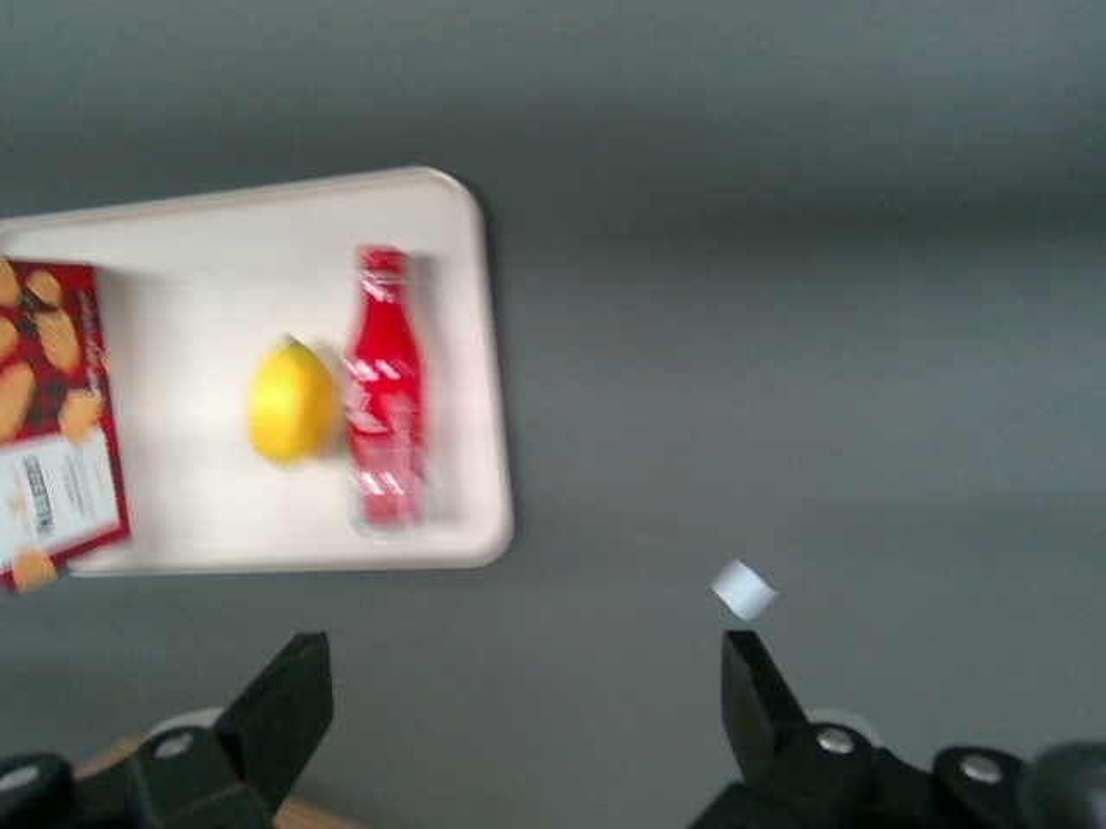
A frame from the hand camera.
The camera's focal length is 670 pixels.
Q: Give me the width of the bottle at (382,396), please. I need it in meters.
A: 0.048 m, roughly.
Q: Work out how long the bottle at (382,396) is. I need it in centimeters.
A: It comes to about 19.0 cm.
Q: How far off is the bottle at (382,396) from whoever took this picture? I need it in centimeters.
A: The depth is 42.1 cm.
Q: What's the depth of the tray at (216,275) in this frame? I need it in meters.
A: I'd estimate 0.468 m.
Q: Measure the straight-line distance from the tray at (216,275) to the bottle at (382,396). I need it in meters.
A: About 0.164 m apart.
